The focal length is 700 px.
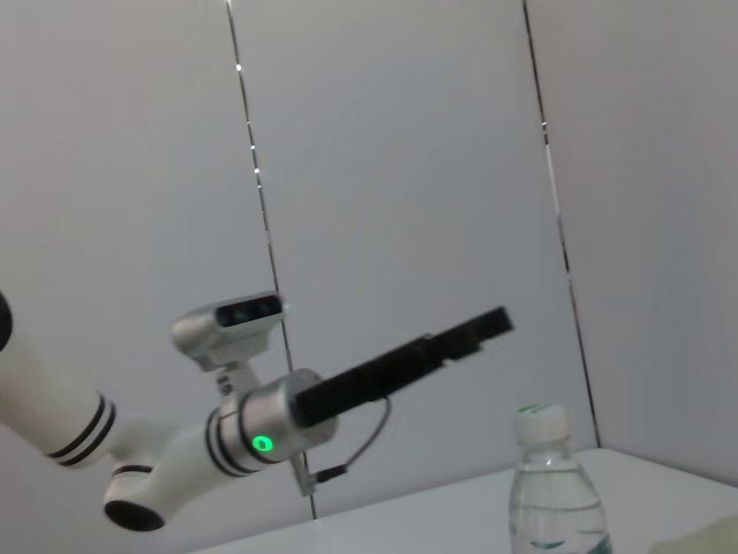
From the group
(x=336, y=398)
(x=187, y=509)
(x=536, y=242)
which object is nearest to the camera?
(x=336, y=398)

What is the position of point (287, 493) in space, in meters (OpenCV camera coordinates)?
(-0.111, 0.269, 0.876)

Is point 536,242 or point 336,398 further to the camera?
point 536,242

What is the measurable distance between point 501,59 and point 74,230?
59.9cm

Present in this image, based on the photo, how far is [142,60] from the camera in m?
0.857

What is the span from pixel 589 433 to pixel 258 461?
2.081 feet

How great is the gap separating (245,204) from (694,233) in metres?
0.523

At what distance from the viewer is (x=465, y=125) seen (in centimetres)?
95.6

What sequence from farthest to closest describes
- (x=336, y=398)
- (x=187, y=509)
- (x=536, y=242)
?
(x=536, y=242) > (x=187, y=509) > (x=336, y=398)

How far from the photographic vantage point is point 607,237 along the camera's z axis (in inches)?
34.95

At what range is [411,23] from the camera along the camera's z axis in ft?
3.092

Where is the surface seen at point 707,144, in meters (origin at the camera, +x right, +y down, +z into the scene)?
(0.331, -0.134, 0.706)

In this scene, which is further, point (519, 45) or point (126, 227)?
point (519, 45)

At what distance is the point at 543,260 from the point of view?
3.201 ft

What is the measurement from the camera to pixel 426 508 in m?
0.840

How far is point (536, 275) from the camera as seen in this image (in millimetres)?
973

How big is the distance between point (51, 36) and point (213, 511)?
0.598 metres

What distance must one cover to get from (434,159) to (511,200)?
12.3 centimetres

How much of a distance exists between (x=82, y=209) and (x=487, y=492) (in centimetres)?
59.4

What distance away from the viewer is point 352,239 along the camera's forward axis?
0.913m

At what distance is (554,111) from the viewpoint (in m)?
0.951

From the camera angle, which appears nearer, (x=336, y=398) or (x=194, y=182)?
(x=336, y=398)

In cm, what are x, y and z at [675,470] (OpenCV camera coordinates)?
(35.0, 22.5, 82.7)
